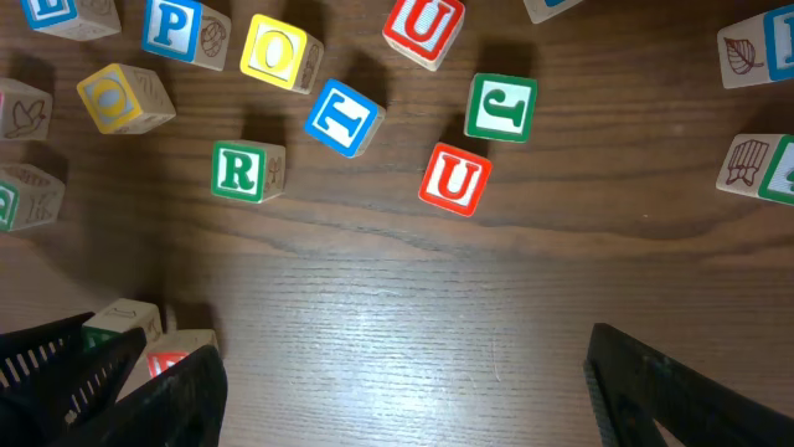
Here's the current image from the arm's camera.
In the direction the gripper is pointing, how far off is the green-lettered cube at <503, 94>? 130 millimeters
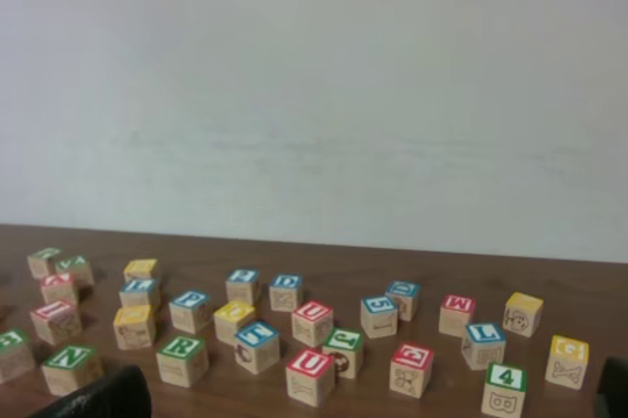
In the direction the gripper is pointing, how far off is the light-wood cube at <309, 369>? 210 millimeters
